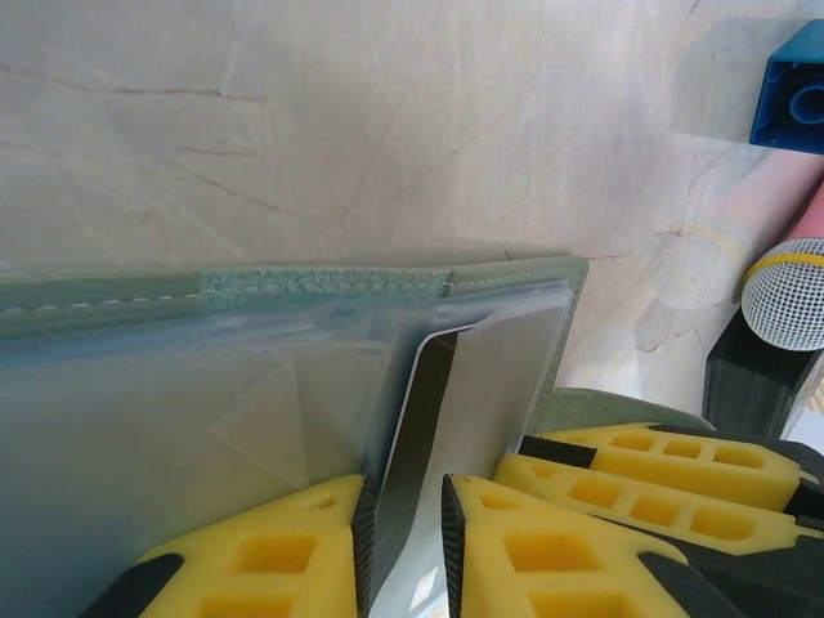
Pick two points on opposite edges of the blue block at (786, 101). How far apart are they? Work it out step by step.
Real size ~ 3.6 cm
Edge pixels: (786, 43), (786, 149)
Apparent size = 149 - 43 = 106 px
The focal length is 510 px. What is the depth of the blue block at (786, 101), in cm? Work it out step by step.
Distance = focal length * real size / apparent size = 510 * 3.6 / 106 = 17.3 cm
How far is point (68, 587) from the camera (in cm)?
6.5
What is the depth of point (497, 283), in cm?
10.7
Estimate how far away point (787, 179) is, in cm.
25.0
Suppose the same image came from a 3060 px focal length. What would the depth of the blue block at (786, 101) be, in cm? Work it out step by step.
Distance = focal length * real size / apparent size = 3060 * 3.6 / 106 = 103.9 cm
